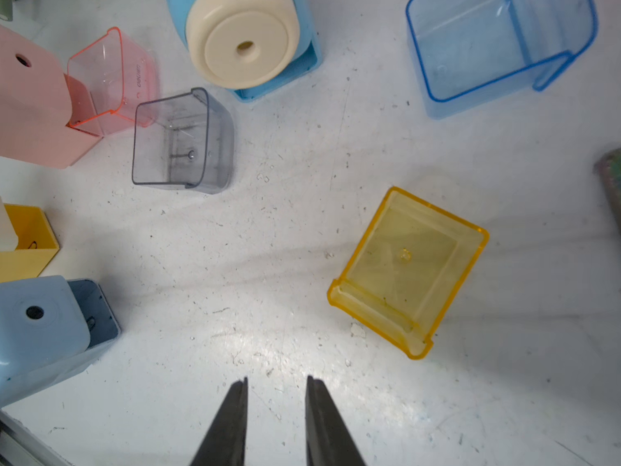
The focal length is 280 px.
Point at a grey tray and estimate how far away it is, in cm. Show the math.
Position in the image: (179, 141)
Edge pixels: (134, 136), (233, 142)
Size in pixels = √((233 - 134)² + (142 - 136)²) = 99 px
Actual size ≈ 6.9 cm
Depth = focal length × actual size / size in pixels = 280 × 6.9 / 99 = 19.5 cm
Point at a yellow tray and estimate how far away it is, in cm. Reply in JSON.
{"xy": [405, 268], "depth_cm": 15.1}
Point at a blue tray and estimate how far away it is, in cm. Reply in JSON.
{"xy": [492, 47], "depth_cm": 13.9}
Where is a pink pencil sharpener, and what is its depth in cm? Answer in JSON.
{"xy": [3, 94], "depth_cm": 16.6}
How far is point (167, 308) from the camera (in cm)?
20.5
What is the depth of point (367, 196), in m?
0.159
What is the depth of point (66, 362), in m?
0.181
